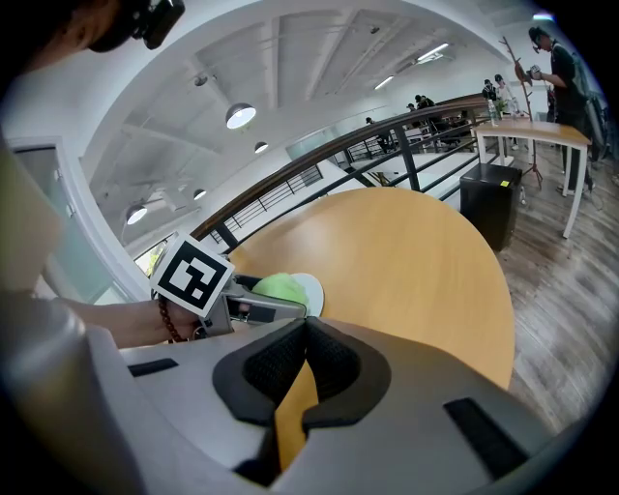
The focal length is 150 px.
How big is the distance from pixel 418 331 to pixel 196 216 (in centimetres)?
736.2

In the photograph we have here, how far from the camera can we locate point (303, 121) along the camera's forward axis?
4.886m

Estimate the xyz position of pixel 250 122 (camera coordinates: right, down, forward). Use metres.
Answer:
(-2.182, -4.583, 4.282)

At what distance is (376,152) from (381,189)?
6.054 meters

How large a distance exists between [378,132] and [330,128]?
20.828 ft

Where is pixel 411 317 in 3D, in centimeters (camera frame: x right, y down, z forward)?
(12.0, 8.5, 13.9)

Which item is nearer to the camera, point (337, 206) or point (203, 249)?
point (203, 249)

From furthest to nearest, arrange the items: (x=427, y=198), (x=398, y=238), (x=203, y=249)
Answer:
(x=427, y=198), (x=398, y=238), (x=203, y=249)

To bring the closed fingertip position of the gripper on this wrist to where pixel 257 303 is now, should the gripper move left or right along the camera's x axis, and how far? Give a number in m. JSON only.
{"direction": "left", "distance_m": 0.054}

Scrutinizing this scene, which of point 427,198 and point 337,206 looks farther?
point 337,206

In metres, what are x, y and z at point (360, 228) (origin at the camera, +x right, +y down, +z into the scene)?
(0.124, -0.039, 0.337)

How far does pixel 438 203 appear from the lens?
254mm

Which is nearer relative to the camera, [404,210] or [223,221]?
[404,210]

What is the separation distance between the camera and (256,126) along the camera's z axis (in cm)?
447.2

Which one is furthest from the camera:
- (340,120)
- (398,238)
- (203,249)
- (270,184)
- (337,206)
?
(340,120)

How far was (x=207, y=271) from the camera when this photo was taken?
0.135m

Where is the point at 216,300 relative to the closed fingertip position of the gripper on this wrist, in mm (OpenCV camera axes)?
(-96, 9, 34)

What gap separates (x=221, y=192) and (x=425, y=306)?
6798mm

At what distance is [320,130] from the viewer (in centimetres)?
529.1

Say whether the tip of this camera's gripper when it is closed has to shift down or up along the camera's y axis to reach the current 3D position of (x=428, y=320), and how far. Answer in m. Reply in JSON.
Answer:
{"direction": "down", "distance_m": 0.032}

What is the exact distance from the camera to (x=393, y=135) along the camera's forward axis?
3.493m

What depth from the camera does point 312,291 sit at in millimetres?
243

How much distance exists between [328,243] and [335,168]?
5.016 metres

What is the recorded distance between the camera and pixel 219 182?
17.012 ft

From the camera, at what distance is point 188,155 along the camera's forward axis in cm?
353.3

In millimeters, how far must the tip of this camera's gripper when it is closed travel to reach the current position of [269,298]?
85

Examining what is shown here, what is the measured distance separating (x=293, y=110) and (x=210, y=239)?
20.949ft
